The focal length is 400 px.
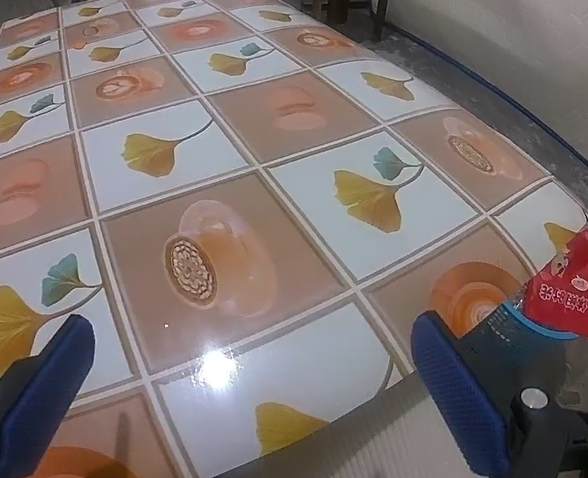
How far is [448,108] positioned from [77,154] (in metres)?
0.287

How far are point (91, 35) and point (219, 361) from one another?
0.424 meters

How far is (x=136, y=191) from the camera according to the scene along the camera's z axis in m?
0.215

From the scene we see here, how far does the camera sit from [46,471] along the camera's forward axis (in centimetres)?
11.1

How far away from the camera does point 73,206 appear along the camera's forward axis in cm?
20.2

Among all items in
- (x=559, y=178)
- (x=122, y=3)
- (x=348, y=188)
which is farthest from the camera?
(x=559, y=178)

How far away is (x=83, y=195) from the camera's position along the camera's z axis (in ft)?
0.682

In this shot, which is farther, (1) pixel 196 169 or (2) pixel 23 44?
(2) pixel 23 44

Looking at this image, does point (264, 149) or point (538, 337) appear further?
point (538, 337)

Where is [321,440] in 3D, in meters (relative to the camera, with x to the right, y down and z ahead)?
(0.013, 0.085, 0.151)

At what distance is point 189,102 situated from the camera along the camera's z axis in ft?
0.923

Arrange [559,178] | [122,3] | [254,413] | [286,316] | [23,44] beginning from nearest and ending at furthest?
[254,413]
[286,316]
[23,44]
[122,3]
[559,178]

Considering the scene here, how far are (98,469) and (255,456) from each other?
0.197 ft

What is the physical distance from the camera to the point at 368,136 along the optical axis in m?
0.264

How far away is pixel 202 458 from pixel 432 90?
33.2cm

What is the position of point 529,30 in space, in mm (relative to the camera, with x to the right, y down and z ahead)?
(909, -746, 1143)

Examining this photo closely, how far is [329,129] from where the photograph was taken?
0.267m

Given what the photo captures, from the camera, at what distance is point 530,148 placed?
1.163 meters

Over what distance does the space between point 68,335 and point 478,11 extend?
1.736 m

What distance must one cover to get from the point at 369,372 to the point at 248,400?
2.01 inches

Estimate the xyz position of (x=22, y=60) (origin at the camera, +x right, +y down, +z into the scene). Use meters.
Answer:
(-0.305, -0.199, 0.337)

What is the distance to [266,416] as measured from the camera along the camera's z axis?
0.143 m

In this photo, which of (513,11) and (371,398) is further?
(513,11)
